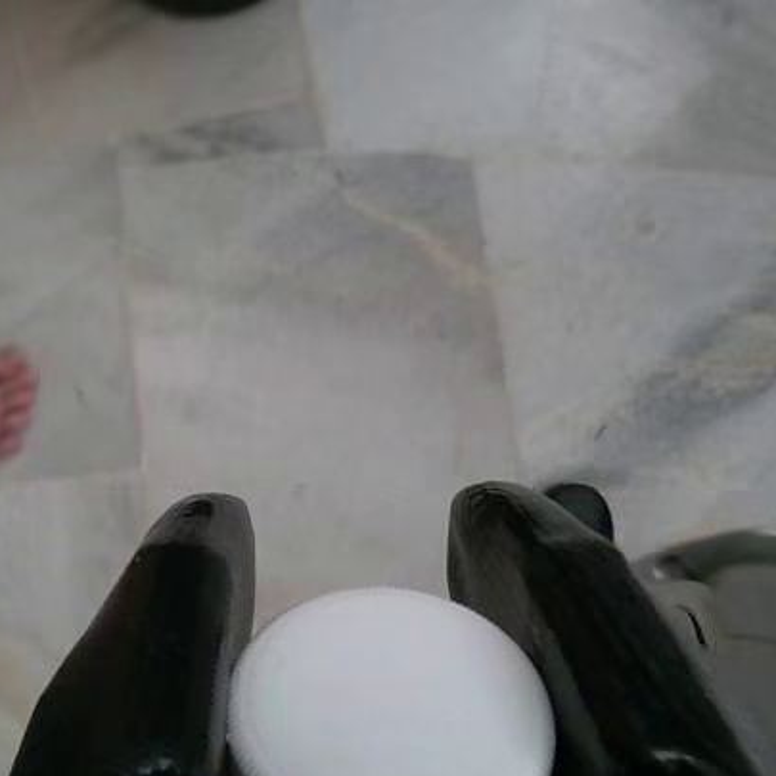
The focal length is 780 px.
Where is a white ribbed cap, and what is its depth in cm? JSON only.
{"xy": [391, 746], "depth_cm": 6.1}
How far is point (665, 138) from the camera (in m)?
0.645
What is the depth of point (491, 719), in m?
0.063
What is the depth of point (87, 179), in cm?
76.3
